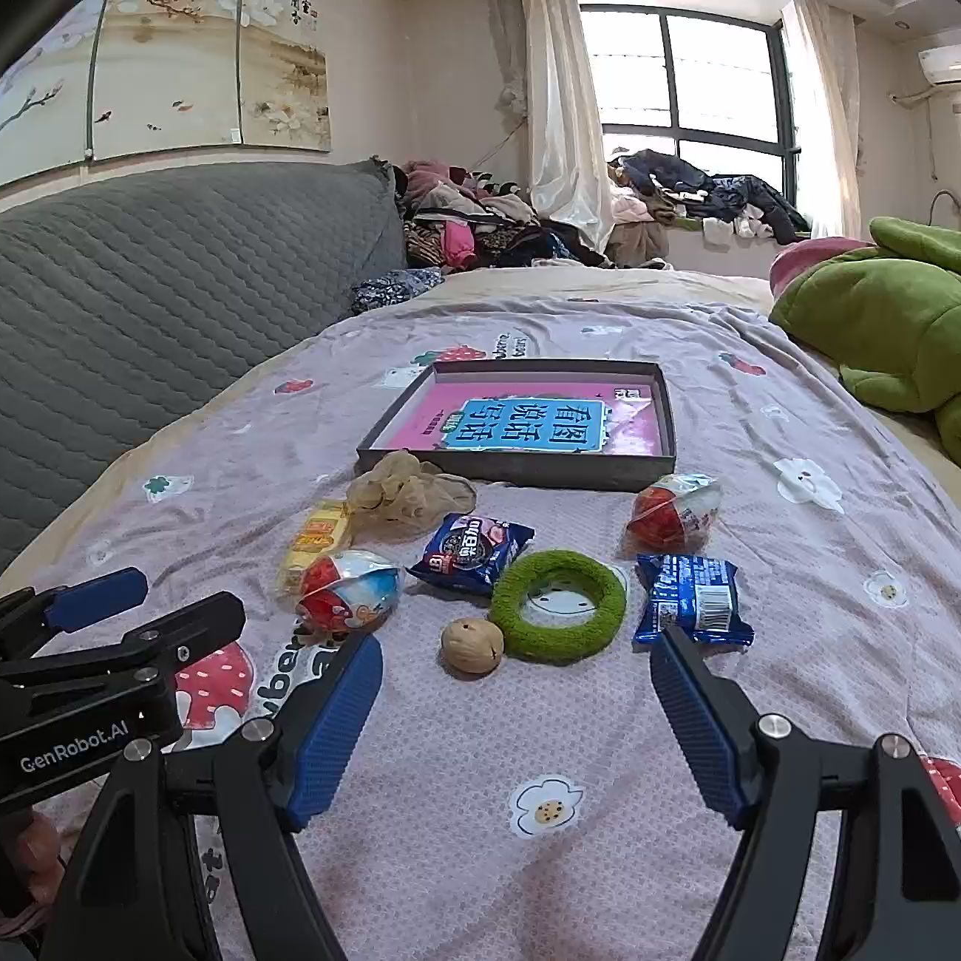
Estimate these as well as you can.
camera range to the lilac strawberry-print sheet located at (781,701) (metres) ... 0.197
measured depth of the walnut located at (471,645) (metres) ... 0.225
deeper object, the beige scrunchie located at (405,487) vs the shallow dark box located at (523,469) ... shallow dark box
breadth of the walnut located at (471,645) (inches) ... 1.3
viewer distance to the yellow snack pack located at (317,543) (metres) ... 0.318
